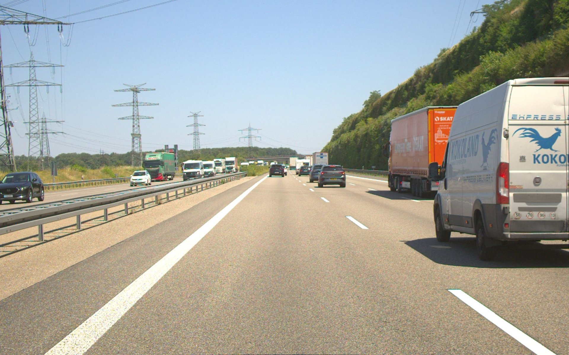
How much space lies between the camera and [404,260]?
16.3 m

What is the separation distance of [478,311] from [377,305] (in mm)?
1130

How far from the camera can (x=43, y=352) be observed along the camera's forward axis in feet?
27.0

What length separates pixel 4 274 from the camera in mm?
14389

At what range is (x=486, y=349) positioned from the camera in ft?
28.1

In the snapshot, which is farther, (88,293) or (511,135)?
(511,135)

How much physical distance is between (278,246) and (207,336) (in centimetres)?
1012

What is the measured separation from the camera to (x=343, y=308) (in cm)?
1096

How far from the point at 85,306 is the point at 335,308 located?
2688 millimetres

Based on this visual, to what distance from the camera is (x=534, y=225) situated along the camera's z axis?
13.1m

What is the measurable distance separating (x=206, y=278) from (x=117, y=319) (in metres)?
3.70

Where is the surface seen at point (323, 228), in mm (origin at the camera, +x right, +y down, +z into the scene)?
(988, 1308, 24574)

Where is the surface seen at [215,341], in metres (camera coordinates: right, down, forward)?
(-0.58, 1.45, 8.87)

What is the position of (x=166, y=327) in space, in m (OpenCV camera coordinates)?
(-1.09, 1.43, 9.53)

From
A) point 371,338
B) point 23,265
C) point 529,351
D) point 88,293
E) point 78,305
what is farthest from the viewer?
point 23,265

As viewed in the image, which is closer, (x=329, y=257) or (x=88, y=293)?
(x=88, y=293)

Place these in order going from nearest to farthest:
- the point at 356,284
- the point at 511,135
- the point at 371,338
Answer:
the point at 371,338
the point at 356,284
the point at 511,135

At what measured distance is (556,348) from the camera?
850cm

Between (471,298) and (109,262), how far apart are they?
6357 mm

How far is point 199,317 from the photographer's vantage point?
10.2m

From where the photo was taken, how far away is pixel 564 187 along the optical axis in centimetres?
1327

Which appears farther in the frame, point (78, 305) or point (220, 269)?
point (220, 269)

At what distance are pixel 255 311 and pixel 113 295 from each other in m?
2.09
